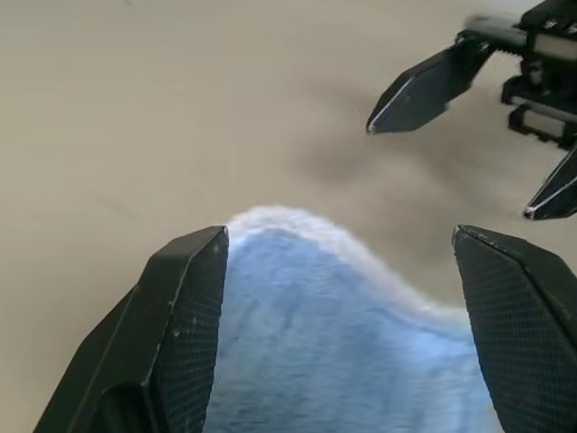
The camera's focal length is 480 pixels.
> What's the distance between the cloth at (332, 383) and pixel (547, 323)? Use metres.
0.120 m
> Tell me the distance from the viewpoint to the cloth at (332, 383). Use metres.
0.175 m
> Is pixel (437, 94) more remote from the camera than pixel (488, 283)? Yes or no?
yes
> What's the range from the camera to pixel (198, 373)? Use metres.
0.077 m
